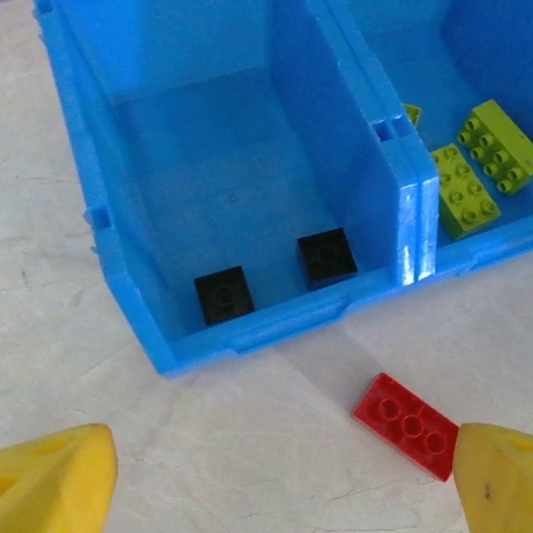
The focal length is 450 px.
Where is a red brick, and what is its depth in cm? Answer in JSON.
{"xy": [405, 411], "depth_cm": 27.1}
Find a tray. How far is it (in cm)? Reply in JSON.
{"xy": [265, 335], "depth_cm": 26.1}
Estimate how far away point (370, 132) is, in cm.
22.5
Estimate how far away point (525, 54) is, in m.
0.31
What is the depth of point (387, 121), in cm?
22.6
